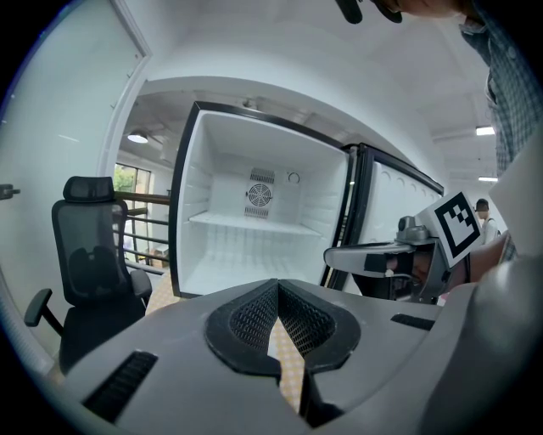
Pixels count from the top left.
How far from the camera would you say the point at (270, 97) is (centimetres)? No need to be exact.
approx. 102 cm
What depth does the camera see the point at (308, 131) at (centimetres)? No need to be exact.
approx. 26 cm
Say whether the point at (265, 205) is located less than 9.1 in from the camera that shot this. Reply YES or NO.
NO
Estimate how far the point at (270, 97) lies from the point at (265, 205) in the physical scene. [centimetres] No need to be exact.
approx. 129 cm
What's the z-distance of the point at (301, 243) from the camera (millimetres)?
approx. 468 mm
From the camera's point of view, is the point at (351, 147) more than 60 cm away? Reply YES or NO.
NO
